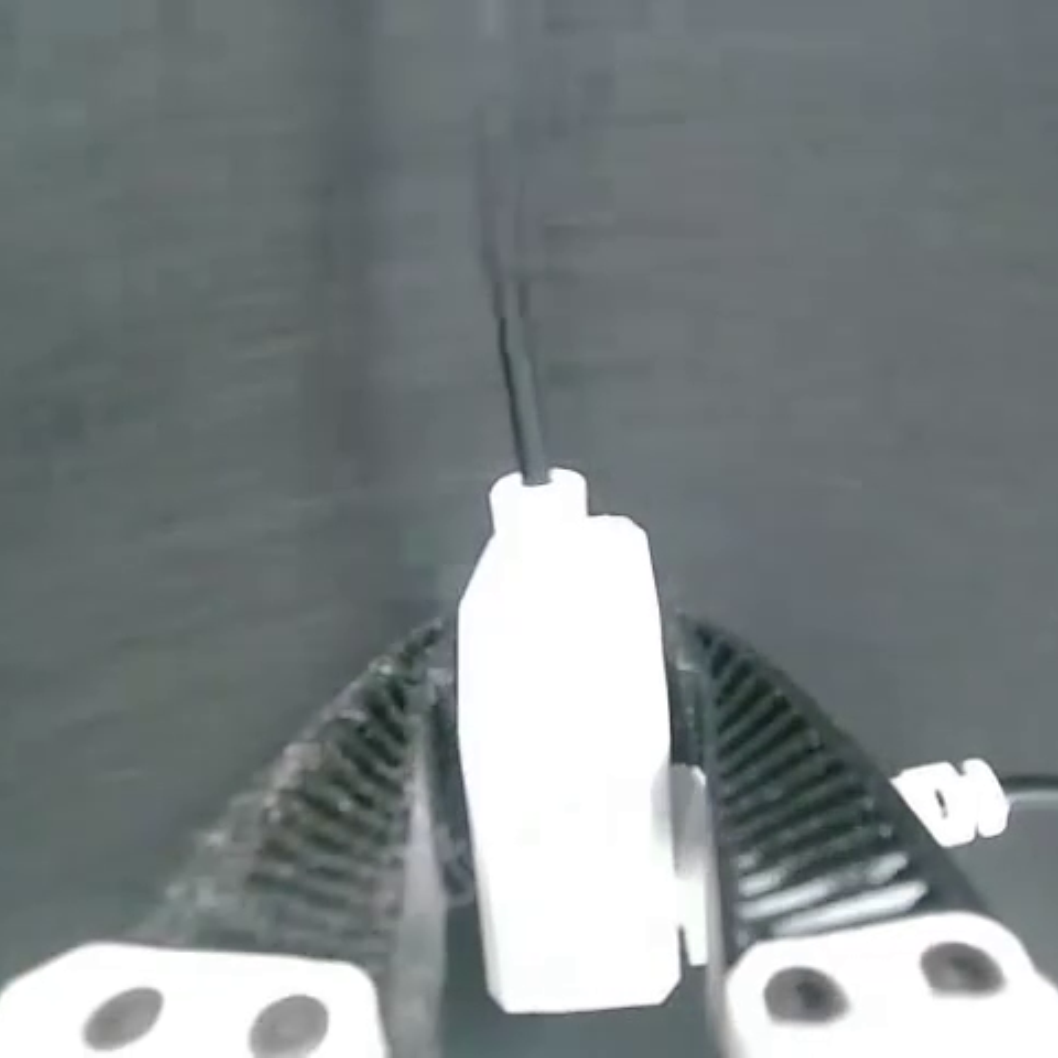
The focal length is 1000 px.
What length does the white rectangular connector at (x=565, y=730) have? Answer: Roughly 6.6 cm.
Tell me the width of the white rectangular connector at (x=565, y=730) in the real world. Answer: About 2.4 cm, judging by the image.
